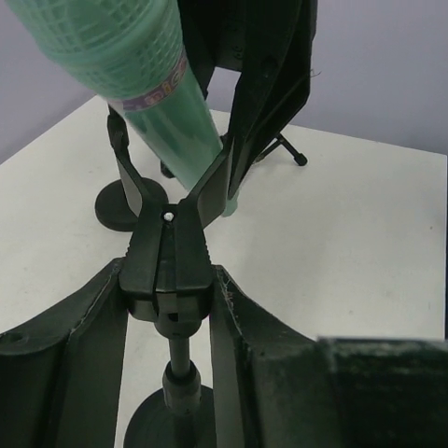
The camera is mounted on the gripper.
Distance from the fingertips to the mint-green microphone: 8.3 centimetres.
